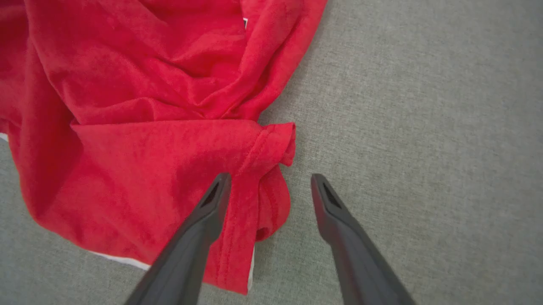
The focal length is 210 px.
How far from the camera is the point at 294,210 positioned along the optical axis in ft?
0.478

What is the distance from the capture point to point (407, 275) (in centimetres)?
14.1

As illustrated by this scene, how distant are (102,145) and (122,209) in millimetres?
41

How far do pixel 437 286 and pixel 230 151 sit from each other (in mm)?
169

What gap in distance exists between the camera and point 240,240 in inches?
4.75

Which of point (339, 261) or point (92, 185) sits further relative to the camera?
point (92, 185)

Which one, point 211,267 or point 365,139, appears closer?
point 211,267

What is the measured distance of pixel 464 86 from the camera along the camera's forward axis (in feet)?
0.561

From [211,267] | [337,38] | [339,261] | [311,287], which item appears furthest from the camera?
[337,38]

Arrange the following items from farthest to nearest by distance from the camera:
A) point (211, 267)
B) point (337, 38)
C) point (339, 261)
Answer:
point (337, 38)
point (211, 267)
point (339, 261)

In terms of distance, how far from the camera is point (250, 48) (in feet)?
0.430

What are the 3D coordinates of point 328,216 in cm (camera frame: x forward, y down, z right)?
(8.1, 2.5, 2.2)

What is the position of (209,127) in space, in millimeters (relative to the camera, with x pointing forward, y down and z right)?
(121, -14, -35)

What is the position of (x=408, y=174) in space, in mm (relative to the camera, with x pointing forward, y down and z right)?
(151, 17, 101)

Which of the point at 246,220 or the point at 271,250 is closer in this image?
the point at 246,220

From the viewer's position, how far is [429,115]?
0.162 meters

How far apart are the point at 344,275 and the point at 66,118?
0.187 meters

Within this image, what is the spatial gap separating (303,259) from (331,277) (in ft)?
0.073

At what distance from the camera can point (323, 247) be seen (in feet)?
0.470

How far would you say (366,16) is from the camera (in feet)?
0.600

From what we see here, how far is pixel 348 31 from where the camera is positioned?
17.7 cm

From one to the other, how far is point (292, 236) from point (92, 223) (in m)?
0.130

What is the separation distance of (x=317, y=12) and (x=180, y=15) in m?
0.105
